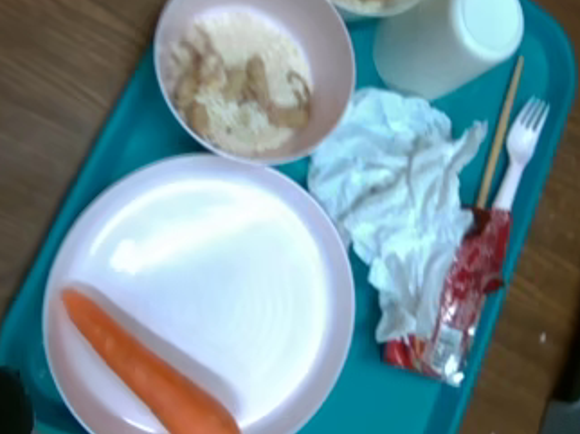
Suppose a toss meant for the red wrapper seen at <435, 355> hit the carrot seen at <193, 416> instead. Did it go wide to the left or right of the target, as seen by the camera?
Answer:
left
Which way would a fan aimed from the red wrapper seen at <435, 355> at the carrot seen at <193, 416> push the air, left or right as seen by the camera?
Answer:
left
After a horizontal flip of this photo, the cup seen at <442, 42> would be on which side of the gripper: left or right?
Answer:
left
